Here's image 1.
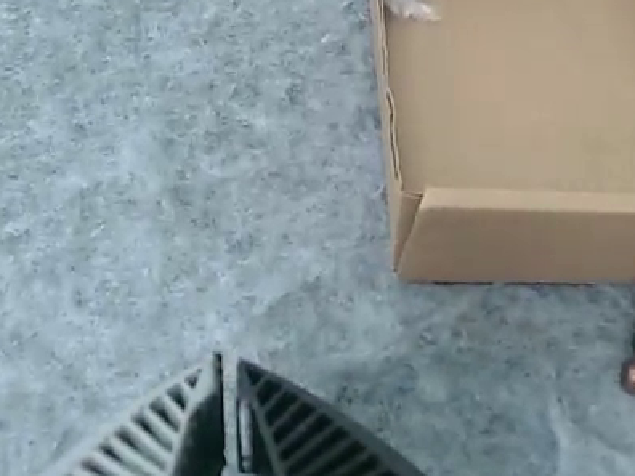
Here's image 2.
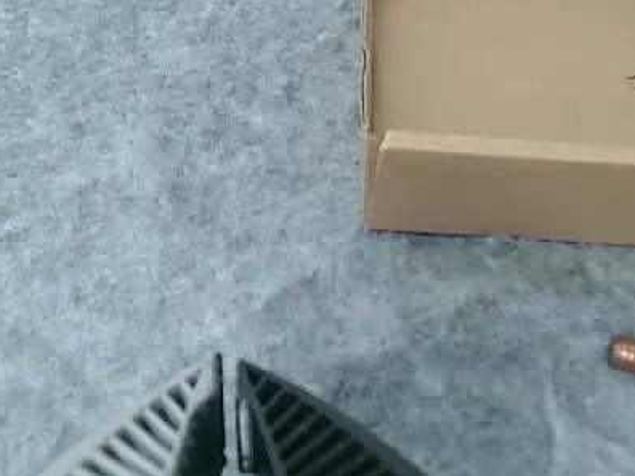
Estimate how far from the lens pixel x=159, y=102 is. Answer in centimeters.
24.1cm
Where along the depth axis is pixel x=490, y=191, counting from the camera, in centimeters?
19.8cm
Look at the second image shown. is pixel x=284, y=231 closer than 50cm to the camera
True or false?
true
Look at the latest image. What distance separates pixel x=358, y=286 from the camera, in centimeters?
21.3cm
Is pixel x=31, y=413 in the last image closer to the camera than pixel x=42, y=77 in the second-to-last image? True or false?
true
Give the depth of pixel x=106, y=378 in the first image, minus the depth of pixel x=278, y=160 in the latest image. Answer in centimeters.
-3.9cm
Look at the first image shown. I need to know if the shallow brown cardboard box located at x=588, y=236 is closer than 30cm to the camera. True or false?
true
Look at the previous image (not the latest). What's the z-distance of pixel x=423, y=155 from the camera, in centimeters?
23.9cm
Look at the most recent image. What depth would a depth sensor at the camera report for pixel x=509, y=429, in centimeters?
19.6cm
